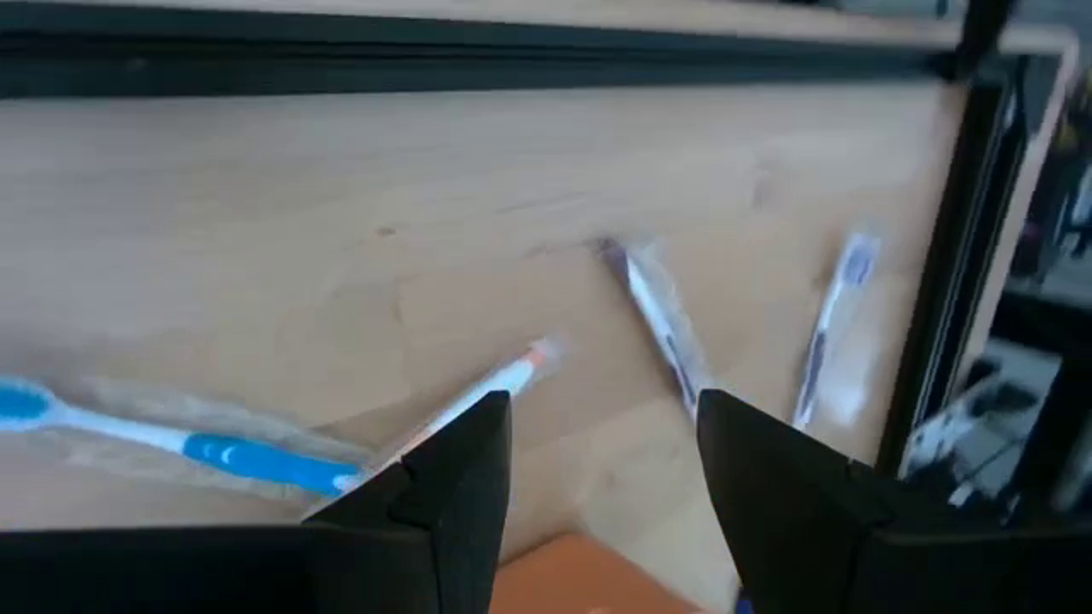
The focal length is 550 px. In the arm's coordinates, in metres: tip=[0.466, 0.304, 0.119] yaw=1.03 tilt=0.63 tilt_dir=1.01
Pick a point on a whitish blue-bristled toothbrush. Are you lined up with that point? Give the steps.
Whitish blue-bristled toothbrush: at (31, 408)
Going straight down, the gripper lands at: (396, 280)
Error right in the picture ≈ -0.100 m
Error up in the picture ≈ -0.014 m
Picture right, in the arm's axes = (cos(yaw), sin(yaw)) = (cos(1.03), sin(1.03)) = (0.515, 0.857)
Picture up, in the arm's axes = (-sin(yaw), cos(yaw)) = (-0.857, 0.515)
Move = error right × picture right + error up × picture up = -0.100 × (0.515, 0.857) + (-0.014) × (-0.857, 0.515) = (-0.040, -0.093) m
Target = tip + move = (0.466, 0.304) + (-0.040, -0.093) = (0.426, 0.211) m
Length of the move = √((-0.040)² + (-0.093)²) = 0.101 m
Lined up (within 0.02 m)? 0.101 ≥ 0.02, so no
